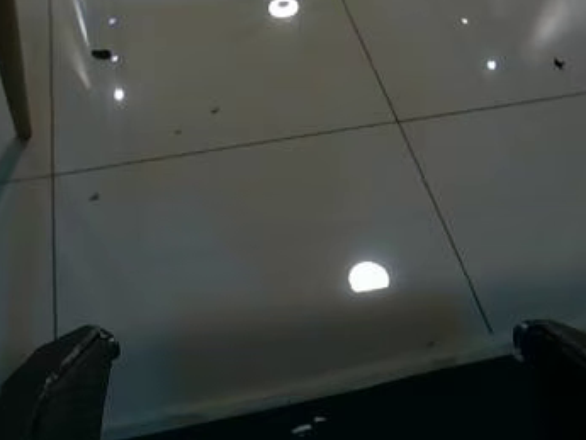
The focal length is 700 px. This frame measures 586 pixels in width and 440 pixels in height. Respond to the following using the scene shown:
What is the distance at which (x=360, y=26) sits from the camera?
133.2 centimetres

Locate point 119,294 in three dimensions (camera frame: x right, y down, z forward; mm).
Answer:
(-244, 105, 973)

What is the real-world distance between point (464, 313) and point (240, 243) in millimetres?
332

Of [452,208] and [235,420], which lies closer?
[235,420]

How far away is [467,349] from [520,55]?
613 mm

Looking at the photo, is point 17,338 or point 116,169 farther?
point 116,169

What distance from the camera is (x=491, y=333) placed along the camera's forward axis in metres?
0.935

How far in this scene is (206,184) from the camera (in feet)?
3.600

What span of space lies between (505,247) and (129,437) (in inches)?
23.00

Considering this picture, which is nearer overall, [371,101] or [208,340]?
[208,340]

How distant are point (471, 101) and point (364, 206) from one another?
0.985 ft

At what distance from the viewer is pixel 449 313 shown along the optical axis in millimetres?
954

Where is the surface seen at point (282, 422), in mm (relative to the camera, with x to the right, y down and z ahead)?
(-13, 250, 856)

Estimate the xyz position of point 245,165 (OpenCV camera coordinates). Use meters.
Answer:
(-0.076, -0.086, 1.120)

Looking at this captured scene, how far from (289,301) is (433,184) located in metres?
0.308

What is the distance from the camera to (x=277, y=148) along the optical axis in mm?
1144

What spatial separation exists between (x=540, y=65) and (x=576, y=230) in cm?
36.5

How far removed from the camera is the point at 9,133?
3.831 ft

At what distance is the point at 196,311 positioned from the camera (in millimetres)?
955

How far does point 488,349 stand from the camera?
0.920 m

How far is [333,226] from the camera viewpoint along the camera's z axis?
1046mm
